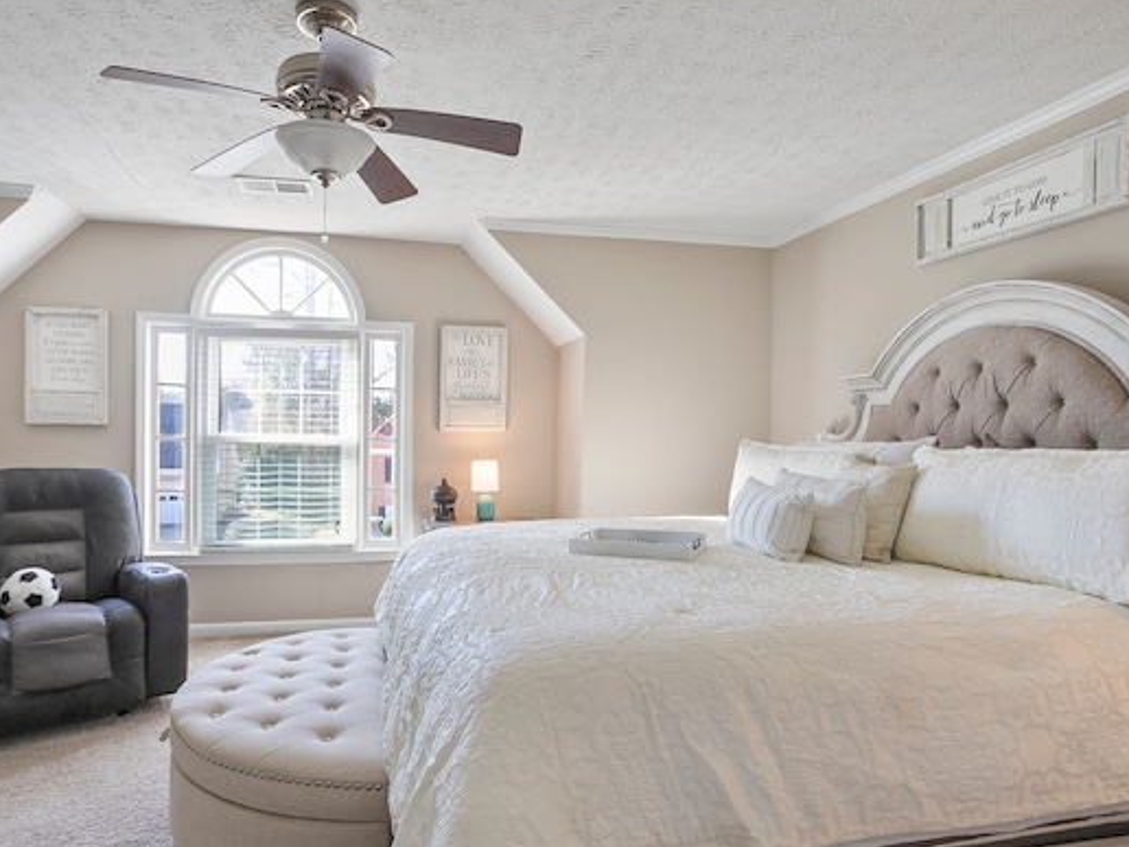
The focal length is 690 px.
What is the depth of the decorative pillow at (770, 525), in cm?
217.8
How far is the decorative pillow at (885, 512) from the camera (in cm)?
217.6
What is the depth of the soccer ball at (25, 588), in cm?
296.9
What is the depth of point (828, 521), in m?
2.12
